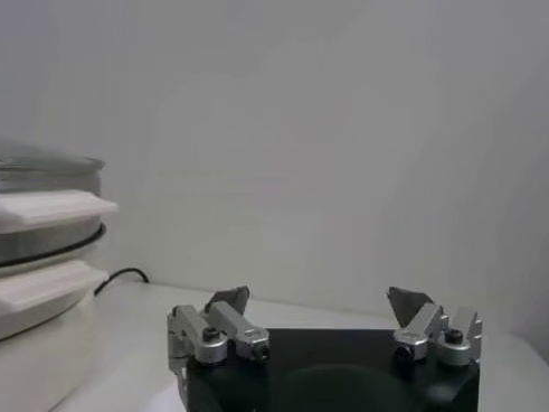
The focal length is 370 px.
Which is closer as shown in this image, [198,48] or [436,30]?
[436,30]

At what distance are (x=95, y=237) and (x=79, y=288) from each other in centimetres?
7.4

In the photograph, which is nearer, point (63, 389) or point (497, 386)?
point (63, 389)

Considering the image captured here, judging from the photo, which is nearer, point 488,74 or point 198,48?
point 488,74

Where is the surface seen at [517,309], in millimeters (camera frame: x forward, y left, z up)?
(517, -363, -155)

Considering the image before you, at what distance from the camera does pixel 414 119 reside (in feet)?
1.691

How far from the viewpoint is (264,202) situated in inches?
23.34

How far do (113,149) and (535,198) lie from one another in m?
0.675

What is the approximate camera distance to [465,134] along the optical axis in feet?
1.640

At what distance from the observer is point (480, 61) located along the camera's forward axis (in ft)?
1.581

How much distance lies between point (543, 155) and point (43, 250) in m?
0.591

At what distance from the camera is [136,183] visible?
0.650m

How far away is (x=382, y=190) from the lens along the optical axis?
1.776ft

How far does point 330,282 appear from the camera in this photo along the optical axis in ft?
1.913

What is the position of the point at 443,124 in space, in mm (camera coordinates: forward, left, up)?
(506, -242, 116)

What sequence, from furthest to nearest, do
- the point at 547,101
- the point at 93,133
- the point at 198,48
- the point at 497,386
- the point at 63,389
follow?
the point at 93,133 → the point at 198,48 → the point at 547,101 → the point at 497,386 → the point at 63,389

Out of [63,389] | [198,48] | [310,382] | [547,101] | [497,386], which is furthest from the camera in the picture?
[198,48]

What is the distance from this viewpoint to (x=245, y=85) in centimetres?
58.1

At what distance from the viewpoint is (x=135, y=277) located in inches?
26.51

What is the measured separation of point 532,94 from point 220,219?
0.496 metres

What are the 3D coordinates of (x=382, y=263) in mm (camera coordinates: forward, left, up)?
(557, -169, -90)

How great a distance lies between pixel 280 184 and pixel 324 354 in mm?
446

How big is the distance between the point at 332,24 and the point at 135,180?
41.0cm
